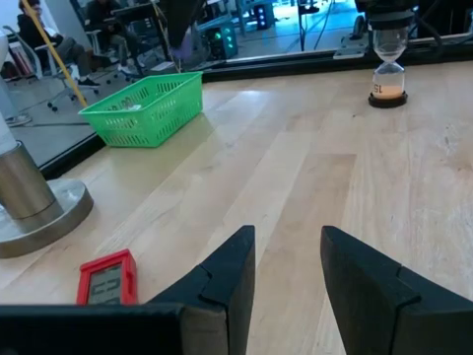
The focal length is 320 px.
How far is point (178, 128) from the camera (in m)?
0.45
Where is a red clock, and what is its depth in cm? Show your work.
Location: (108, 274)
Edges: (81, 277), (135, 277)
Size in the image = 135 - 81 = 54 px
Physical size: about 3.6 cm
Distance from the camera = focal length * physical size / size in the image = 320 * 3.6 / 54 = 21.3 cm
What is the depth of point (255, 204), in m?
0.27
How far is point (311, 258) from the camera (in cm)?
20.9
